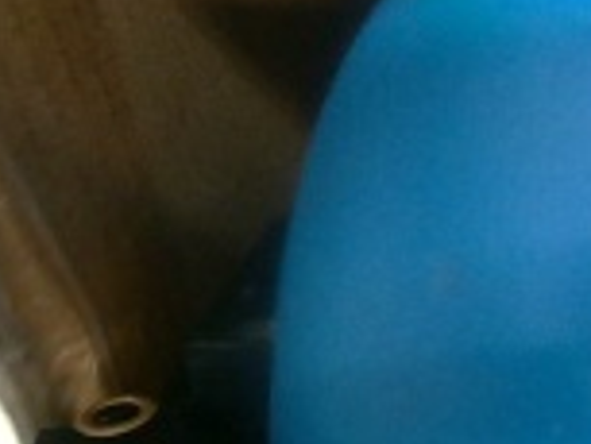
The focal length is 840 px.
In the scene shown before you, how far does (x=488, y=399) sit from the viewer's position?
61 millimetres

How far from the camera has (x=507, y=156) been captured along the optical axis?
6.4 cm

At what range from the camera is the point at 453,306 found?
0.063 metres

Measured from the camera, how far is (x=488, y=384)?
0.061 m

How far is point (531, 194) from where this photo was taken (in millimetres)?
62
